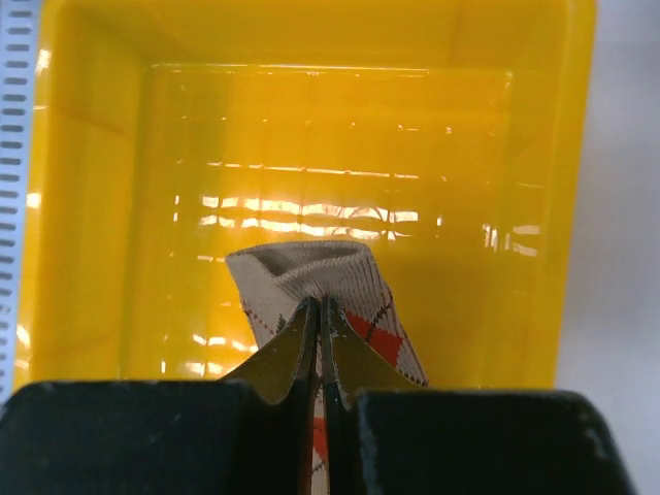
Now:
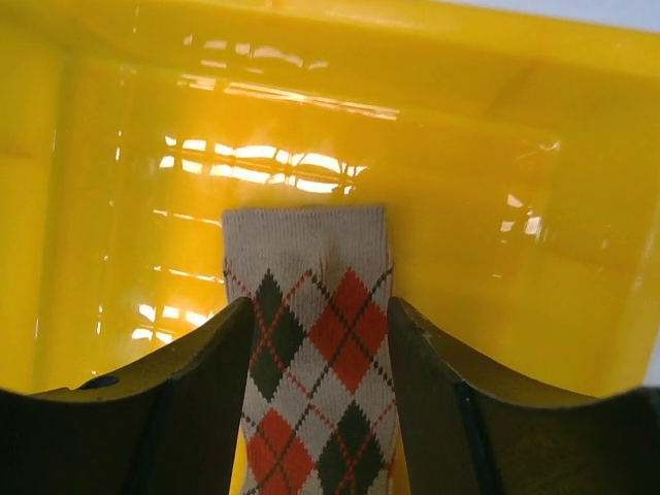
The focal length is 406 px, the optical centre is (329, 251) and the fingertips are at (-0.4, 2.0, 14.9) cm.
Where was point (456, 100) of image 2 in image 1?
[425, 50]
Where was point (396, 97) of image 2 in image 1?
[384, 56]
